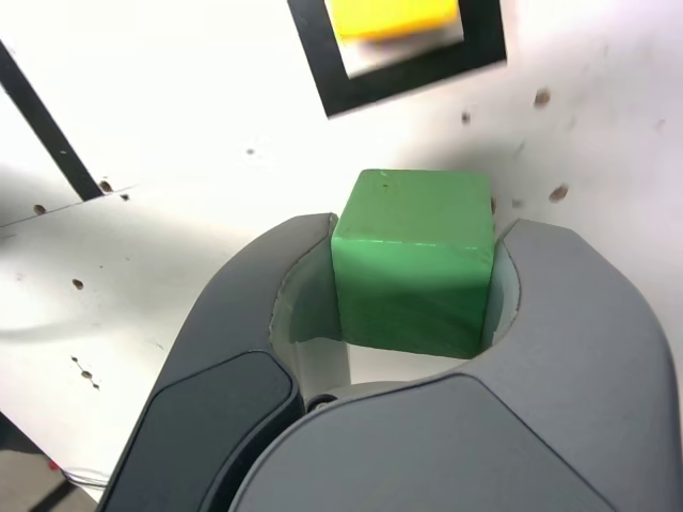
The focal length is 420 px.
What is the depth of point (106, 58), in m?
0.237
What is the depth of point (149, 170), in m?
0.271
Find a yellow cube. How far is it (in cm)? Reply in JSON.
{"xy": [356, 18], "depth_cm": 17.2}
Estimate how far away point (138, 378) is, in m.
0.393
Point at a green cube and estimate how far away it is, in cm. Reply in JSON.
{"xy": [413, 237], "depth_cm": 9.9}
